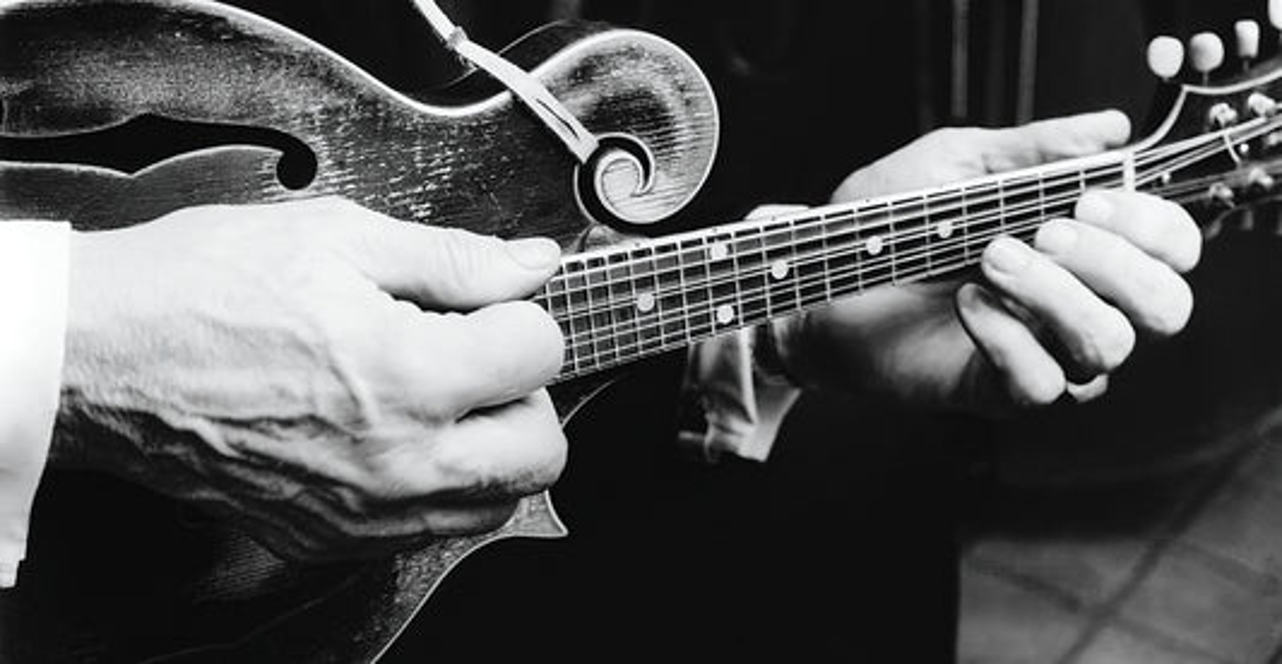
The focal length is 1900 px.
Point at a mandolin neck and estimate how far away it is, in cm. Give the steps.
Position in the image: (823, 256)
Endpoints: (559, 318), (1247, 174)
Span in the image = √((1247 - 559)² + (318 - 174)²) = 703 px
Real span ≈ 27.8 cm
Distance from the camera = focal length · real span / span in the image = 1900 · 27.8 / 703 = 75.1 cm
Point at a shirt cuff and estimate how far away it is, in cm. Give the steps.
Position in the image: (732, 400)
Endpoints: (725, 335), (744, 458)
Span in the image = √((744 - 725)² + (458 - 335)²) = 124 px
Real span ≈ 6.0 cm
Distance from the camera = focal length · real span / span in the image = 1900 · 6.0 / 124 = 91.9 cm
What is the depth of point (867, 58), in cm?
103.9
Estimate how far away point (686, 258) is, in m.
0.734
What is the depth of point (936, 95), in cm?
114.4
